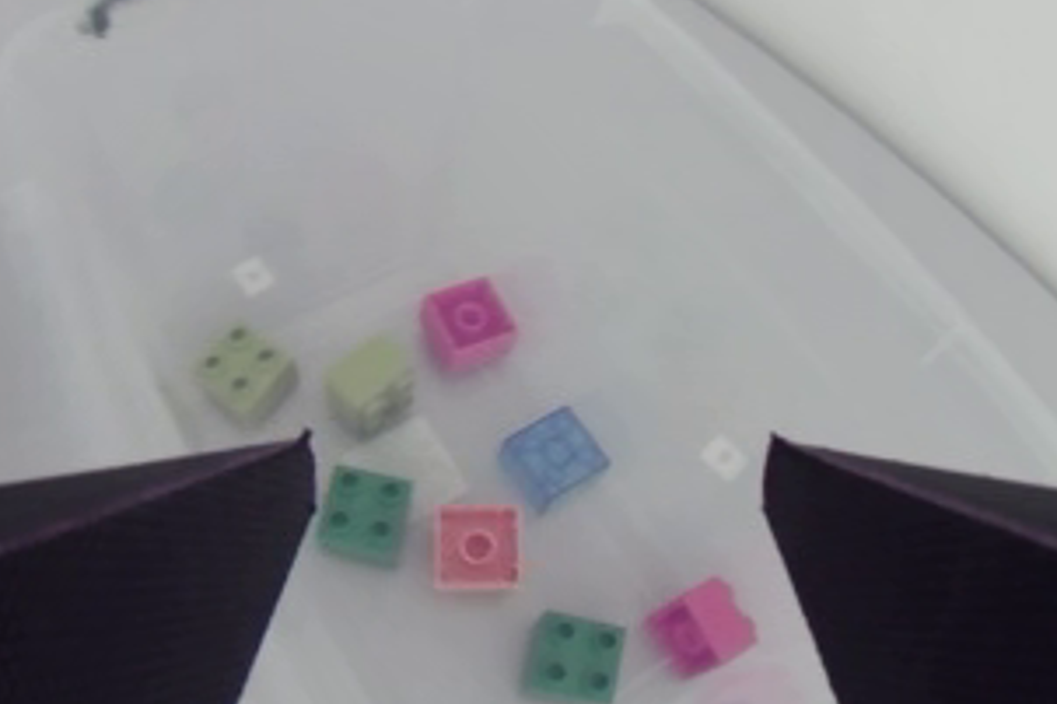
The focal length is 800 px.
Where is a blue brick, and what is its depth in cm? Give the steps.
Position in the image: (551, 460)
Opposite edges: (511, 484), (589, 431)
Span in the image = sqrt((589 - 511)**2 + (484 - 431)**2) = 94 px
Physical span ~ 3.8 cm
Distance = focal length * physical span / span in the image = 800 * 3.8 / 94 = 32.3 cm
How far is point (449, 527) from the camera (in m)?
0.28
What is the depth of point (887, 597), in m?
0.07
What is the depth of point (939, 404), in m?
0.19
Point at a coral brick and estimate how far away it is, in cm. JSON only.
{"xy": [481, 551], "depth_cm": 28.1}
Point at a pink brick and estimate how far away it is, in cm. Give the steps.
Position in the image: (470, 320)
Opposite edges: (453, 284), (482, 370)
Span in the image = sqrt((482 - 453)**2 + (370 - 284)**2) = 91 px
Physical span ~ 4.0 cm
Distance = focal length * physical span / span in the image = 800 * 4.0 / 91 = 35.2 cm
